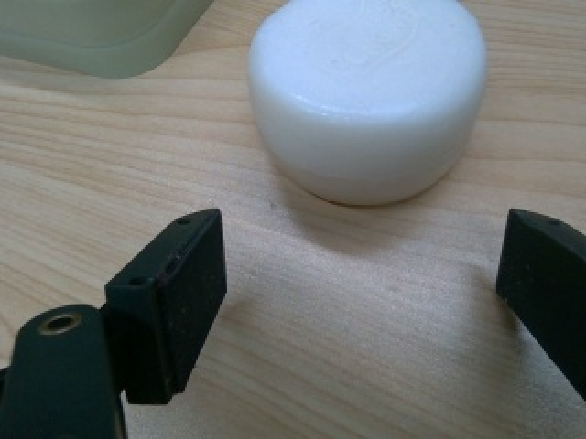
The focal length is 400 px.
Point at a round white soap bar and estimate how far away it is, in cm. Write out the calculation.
Position in the image: (367, 94)
Opposite edges: (251, 103), (480, 103)
Size in the image = 480 - 251 = 229 px
Actual size ≈ 5.9 cm
Depth = focal length * actual size / size in the image = 400 * 5.9 / 229 = 10.3 cm
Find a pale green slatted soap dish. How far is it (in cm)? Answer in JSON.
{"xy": [70, 30], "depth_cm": 13.7}
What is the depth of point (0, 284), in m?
0.11
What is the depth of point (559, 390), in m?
0.09
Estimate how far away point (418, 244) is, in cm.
11.4
